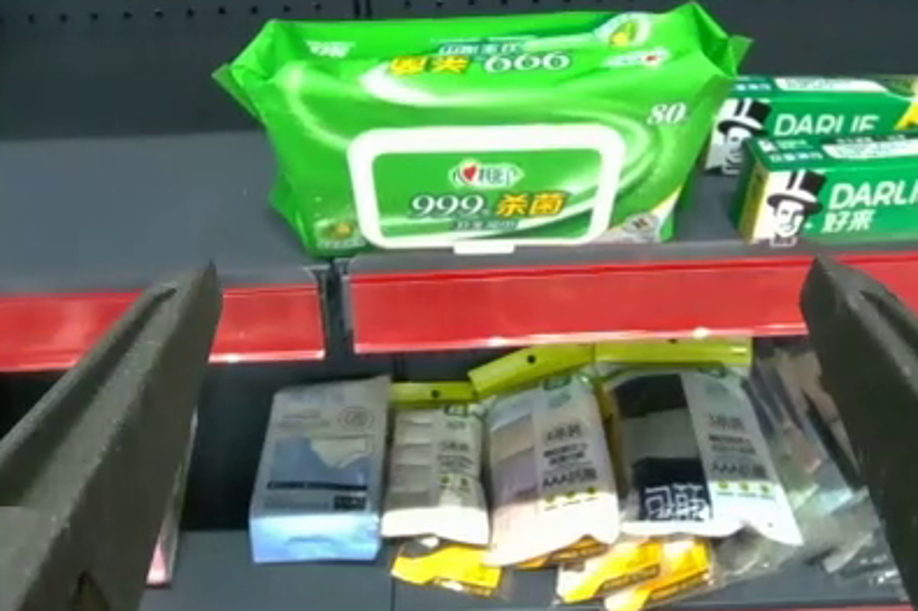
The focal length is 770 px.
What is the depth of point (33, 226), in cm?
41.5
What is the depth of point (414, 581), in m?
0.706
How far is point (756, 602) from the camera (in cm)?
69.9
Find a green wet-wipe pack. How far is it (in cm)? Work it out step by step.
Position in the image: (484, 135)
Endpoints: (270, 141), (712, 123)
Size in the image = sqrt((712 - 270)^2 + (141 - 123)^2) = 442 px
Real size: about 18.4 cm
Distance from the camera = focal length * real size / size in the image = 770 * 18.4 / 442 = 32.1 cm
